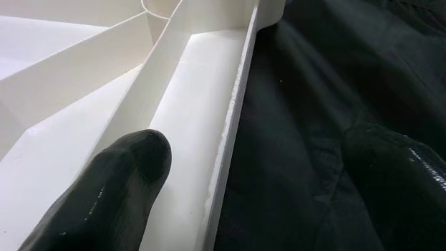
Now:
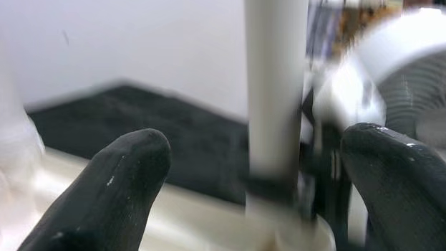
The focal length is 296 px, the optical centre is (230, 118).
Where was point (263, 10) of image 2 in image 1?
out of view
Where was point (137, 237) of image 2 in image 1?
on the gripper
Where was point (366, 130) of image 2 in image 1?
on the gripper
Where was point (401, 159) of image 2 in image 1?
on the gripper
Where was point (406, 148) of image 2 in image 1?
on the gripper
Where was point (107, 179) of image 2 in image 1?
on the gripper
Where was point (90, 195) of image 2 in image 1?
on the gripper
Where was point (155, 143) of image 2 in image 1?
on the gripper
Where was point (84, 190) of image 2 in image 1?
on the gripper
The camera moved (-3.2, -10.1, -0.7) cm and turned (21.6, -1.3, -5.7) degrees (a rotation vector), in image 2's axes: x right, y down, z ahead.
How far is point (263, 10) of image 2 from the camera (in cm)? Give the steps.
Same point in image 1: out of view, so can't triangulate
Estimated depth ≈ 15.7 cm
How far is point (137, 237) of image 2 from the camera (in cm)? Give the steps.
Same point in image 1: it moves with the camera, so can't triangulate
Estimated depth ≈ 7.5 cm
